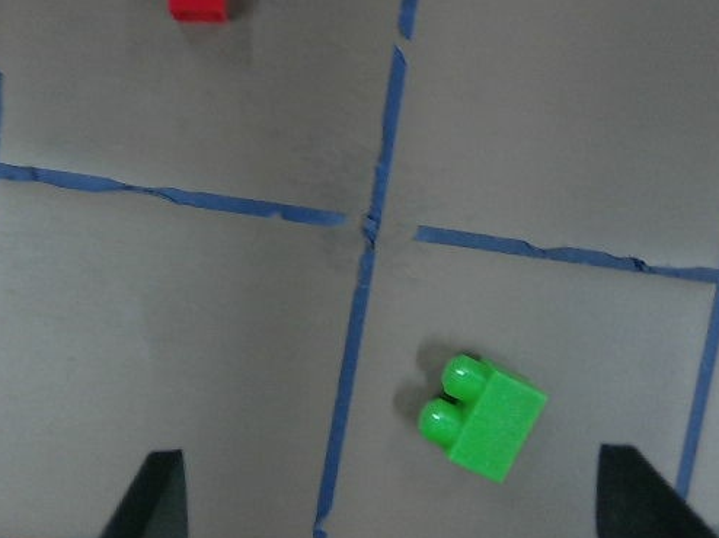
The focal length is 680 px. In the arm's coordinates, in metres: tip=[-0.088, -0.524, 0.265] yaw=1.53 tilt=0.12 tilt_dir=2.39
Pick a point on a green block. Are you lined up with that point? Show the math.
Green block: pixel (482, 429)
Where the gripper would land: (326, 300)
Gap right in the image ≈ 0.092 m
Gap up in the image ≈ -0.077 m
Image right, in the arm's axes = (cos(yaw), sin(yaw)) = (cos(1.53), sin(1.53)) = (0.041, 0.999)
Image up, in the arm's axes = (-sin(yaw), cos(yaw)) = (-0.999, 0.041)
Move = gap right × image right + gap up × image up = 0.092 × (0.041, 0.999) + (-0.077) × (-0.999, 0.041) = (0.081, 0.089) m
Target = tip + move = (-0.088, -0.524) + (0.081, 0.089) = (-0.007, -0.435) m
Distance to move = √(0.081² + 0.089²) = 0.120 m
Lined up (within 0.02 m)? 0.120 ≥ 0.02, so no
